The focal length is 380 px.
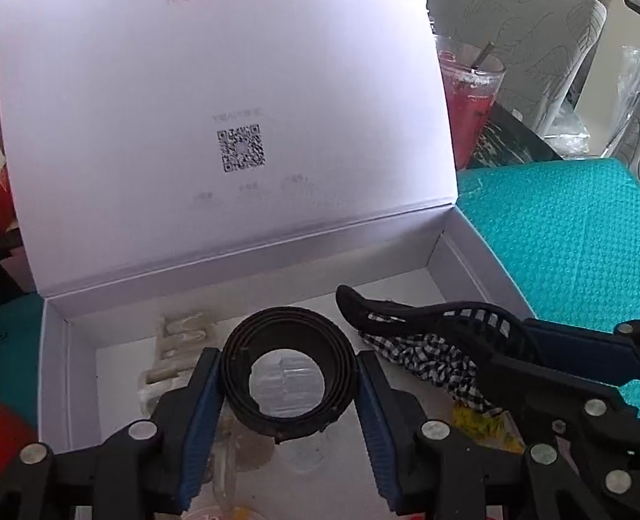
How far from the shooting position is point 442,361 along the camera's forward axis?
0.162 meters

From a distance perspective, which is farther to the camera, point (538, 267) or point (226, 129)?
point (538, 267)

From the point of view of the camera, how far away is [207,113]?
0.147 m

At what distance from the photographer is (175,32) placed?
0.134 metres

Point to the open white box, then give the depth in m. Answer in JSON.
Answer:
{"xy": [477, 263], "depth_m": 0.188}

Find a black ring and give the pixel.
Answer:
(290, 378)

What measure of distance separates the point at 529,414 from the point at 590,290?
196 mm

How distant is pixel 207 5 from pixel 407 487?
18.7 cm

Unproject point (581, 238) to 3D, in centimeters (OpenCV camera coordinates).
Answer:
(22.0, -1.8, 26.0)

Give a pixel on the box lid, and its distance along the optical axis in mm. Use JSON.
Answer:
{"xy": [213, 80], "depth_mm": 144}

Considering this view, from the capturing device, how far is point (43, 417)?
0.109m

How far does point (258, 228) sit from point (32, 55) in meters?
0.139

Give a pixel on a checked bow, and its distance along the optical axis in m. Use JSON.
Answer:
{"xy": [433, 350], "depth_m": 0.165}

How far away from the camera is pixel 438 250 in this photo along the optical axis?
21.7cm

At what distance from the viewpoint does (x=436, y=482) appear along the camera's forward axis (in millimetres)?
65

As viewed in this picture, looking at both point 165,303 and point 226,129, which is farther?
point 165,303

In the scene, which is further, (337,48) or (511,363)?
(337,48)

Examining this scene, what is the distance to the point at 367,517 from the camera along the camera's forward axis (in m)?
0.144

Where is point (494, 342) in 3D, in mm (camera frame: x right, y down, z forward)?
(63, 29, 123)

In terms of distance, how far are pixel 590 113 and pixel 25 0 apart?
1885mm

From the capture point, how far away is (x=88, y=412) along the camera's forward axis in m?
0.150
